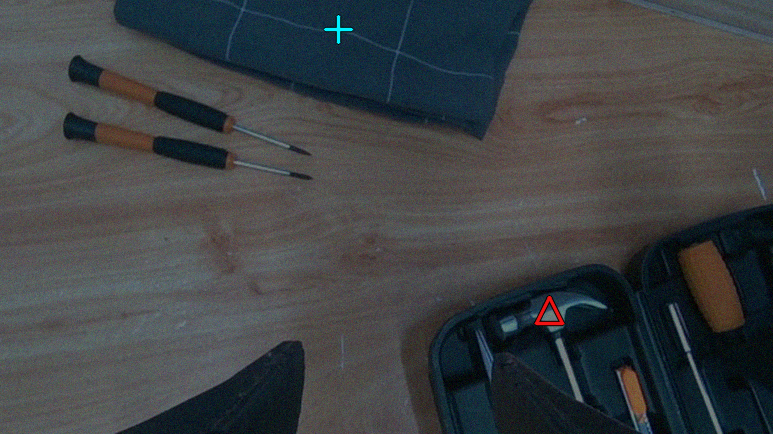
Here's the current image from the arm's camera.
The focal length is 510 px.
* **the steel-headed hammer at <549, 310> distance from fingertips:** 0.20 m
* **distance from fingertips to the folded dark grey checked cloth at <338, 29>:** 0.24 m
